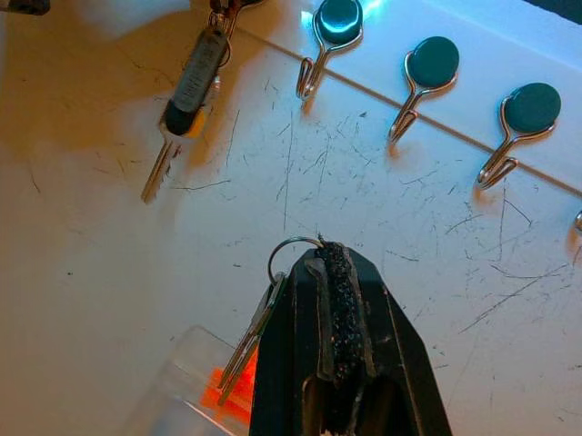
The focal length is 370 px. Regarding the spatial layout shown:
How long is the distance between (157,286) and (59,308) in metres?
0.061

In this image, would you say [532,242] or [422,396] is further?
[532,242]

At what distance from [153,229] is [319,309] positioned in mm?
127

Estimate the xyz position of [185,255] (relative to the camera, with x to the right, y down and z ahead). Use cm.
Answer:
(-5.2, 2.1, 18.0)

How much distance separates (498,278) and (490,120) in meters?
0.072

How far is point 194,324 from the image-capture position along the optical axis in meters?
0.181

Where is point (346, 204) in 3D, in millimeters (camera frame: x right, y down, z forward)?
(26, -4, 174)

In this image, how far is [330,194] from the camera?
0.574ft

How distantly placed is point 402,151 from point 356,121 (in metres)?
0.026

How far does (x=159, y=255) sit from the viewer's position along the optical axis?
18.2 centimetres

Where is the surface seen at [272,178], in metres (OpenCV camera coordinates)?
(-0.009, -0.016, 0.177)

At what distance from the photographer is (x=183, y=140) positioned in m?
0.179

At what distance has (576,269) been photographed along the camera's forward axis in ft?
0.540

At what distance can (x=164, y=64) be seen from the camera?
0.181m

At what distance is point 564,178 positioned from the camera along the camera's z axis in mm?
162

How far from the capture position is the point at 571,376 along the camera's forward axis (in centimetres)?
16.4

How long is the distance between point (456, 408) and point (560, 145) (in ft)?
0.417

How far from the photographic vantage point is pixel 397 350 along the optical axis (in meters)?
0.072

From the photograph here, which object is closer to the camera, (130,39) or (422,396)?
(422,396)

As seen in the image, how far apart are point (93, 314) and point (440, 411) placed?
18.4 cm

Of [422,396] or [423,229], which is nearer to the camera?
[422,396]
